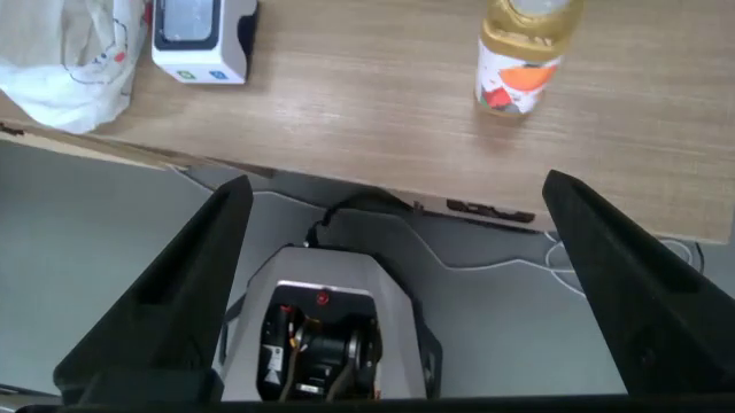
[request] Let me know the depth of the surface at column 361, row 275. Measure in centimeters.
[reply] 99.7 centimeters
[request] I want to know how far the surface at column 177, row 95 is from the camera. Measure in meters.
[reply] 0.450 meters
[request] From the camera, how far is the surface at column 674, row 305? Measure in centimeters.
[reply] 6.9 centimeters
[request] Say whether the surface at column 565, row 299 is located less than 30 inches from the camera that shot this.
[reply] no
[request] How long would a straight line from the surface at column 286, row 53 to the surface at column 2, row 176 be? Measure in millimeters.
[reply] 1589 millimeters
